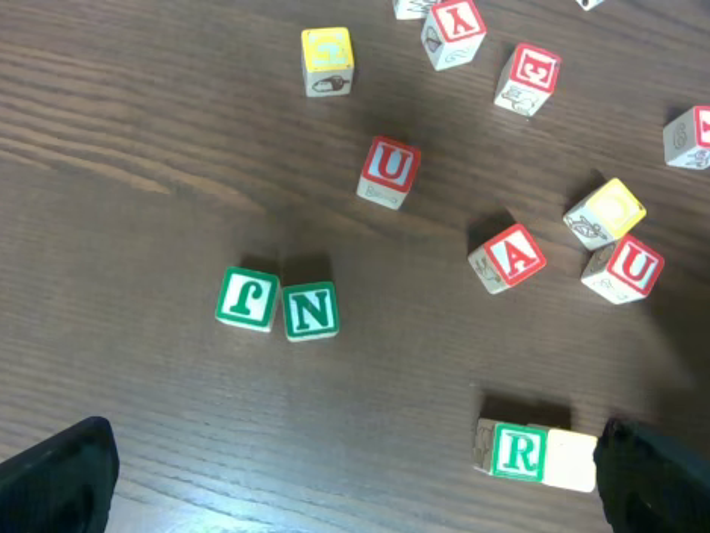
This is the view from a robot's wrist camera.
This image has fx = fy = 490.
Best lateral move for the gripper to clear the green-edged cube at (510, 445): left.
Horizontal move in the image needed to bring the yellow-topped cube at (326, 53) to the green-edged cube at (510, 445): right.
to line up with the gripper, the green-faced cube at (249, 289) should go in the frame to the right.
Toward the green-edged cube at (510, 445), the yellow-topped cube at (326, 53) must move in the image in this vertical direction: down.
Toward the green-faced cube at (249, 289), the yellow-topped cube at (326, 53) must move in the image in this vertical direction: down.
